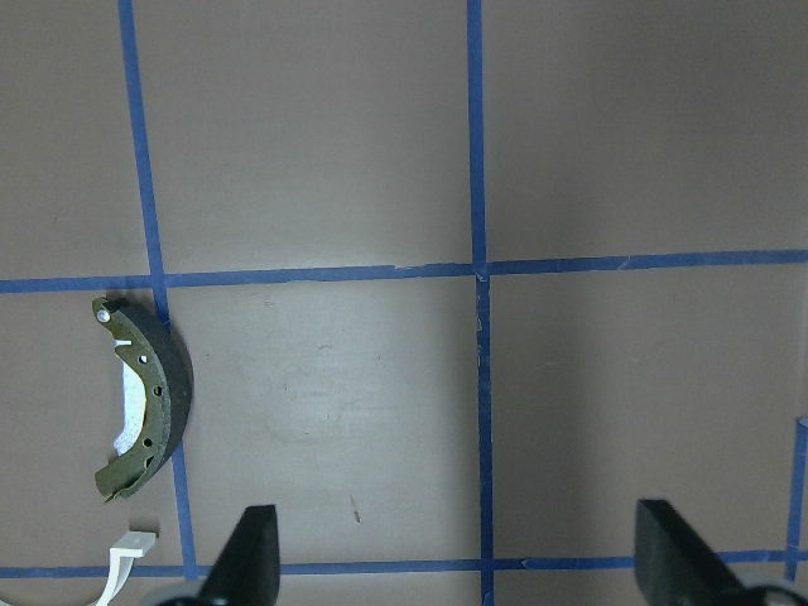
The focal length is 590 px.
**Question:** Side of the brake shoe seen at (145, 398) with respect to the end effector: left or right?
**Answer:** left

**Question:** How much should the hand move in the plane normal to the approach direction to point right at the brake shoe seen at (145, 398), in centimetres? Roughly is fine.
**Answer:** left: 21, then down: 4

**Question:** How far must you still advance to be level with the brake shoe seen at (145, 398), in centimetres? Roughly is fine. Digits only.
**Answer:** 27

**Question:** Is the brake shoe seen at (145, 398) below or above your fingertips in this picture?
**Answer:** above

